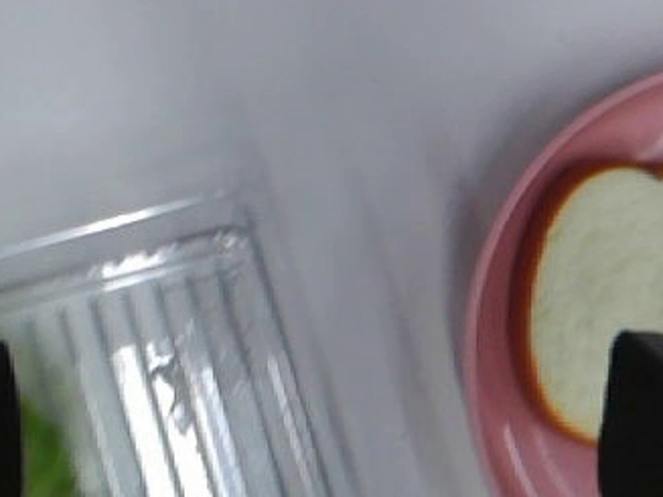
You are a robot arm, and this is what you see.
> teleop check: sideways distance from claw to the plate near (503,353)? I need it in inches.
right by 2.6
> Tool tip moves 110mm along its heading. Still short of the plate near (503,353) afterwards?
Yep
